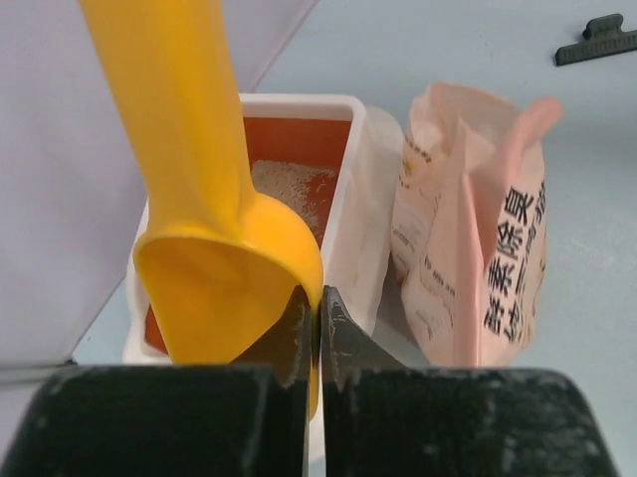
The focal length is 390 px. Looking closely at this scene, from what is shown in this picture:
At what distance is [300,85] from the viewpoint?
613 millimetres

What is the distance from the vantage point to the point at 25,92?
41.5 cm

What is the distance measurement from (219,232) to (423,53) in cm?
53.4

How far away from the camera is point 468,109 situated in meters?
0.302

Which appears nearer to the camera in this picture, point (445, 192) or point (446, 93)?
point (445, 192)

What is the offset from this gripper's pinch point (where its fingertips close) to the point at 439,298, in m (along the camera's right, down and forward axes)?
(0.091, 0.026, 0.146)

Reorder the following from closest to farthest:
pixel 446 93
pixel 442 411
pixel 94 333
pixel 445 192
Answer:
pixel 442 411 < pixel 445 192 < pixel 446 93 < pixel 94 333

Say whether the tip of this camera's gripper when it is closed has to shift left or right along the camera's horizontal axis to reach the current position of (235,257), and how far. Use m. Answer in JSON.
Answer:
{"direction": "left", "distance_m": 0.031}

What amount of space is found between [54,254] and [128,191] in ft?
0.436

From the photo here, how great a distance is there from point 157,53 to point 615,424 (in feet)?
1.601

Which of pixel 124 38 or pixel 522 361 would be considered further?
pixel 522 361

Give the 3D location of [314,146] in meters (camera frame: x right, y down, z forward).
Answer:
(-0.010, -0.121, 0.495)

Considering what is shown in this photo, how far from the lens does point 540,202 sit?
0.287 m

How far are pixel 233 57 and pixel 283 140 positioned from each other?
0.630 ft

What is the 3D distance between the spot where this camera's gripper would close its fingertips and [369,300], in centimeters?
24.0

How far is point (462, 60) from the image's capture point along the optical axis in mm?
527

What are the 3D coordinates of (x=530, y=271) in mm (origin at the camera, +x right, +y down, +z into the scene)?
(157, 23, 292)

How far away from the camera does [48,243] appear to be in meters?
0.524

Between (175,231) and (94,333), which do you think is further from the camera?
(94,333)

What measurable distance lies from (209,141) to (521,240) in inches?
9.42

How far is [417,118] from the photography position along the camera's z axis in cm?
30.5

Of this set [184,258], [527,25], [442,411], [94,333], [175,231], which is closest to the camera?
[442,411]

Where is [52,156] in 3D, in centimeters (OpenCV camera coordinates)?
(-32.9, -10.4, 46.9)

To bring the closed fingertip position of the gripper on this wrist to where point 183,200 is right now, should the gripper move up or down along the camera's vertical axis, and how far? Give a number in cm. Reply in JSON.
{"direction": "up", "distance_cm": 3.0}

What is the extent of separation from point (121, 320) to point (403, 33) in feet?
2.044

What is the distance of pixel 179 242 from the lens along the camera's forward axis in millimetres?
136

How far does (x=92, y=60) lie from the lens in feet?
1.464
